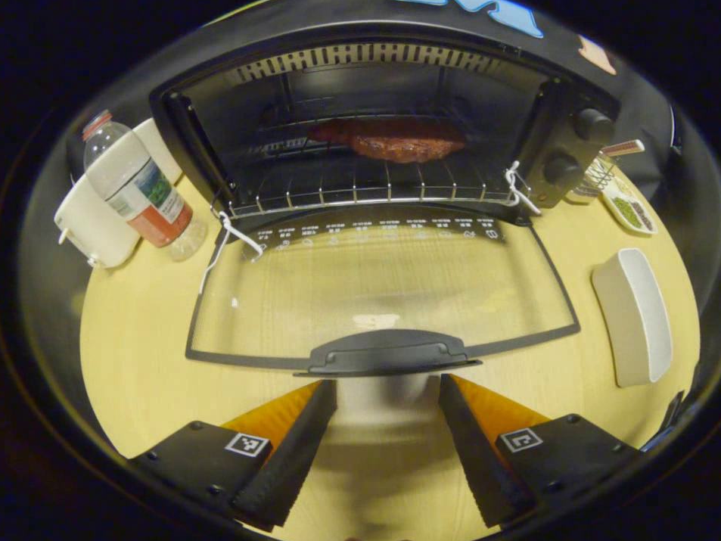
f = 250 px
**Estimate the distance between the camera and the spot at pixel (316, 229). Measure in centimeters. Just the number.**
22.2

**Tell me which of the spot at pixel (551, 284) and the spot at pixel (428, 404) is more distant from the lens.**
spot at pixel (551, 284)

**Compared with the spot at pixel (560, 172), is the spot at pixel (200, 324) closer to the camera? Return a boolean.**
false

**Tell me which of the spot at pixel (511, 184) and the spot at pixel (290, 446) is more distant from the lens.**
spot at pixel (511, 184)

